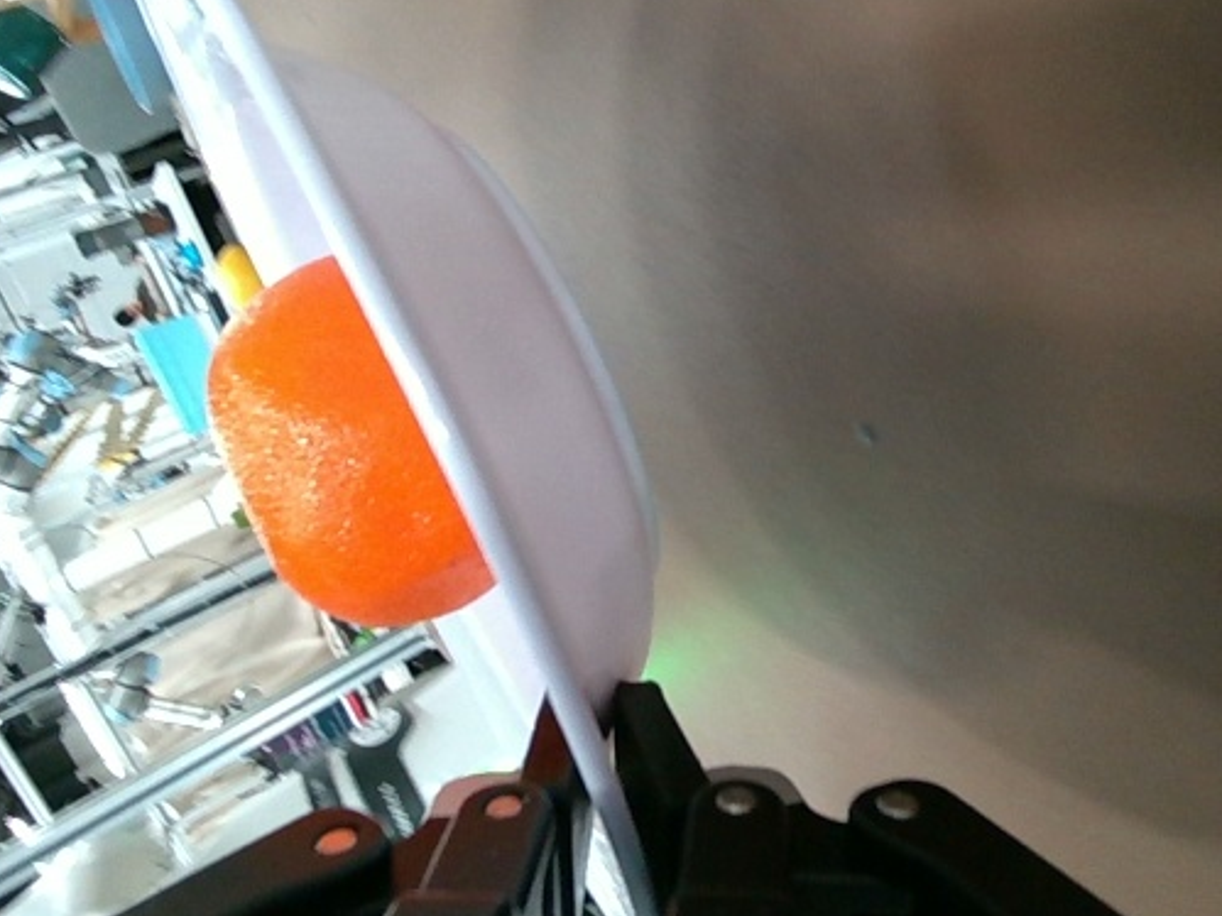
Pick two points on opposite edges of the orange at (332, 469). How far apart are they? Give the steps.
Real size ~ 6.2 cm
Endpoints: (250, 304), (408, 620)
Apparent size = sqrt((408 - 250)**2 + (620 - 304)**2) = 353 px
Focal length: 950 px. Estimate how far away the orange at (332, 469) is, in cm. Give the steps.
Depth = focal length * real size / apparent size = 950 * 6.2 / 353 = 16.7 cm
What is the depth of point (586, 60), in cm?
27.1
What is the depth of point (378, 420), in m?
0.152
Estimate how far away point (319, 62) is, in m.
0.141
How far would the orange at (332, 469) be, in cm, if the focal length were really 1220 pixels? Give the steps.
Depth = focal length * real size / apparent size = 1220 * 6.2 / 353 = 21.4 cm
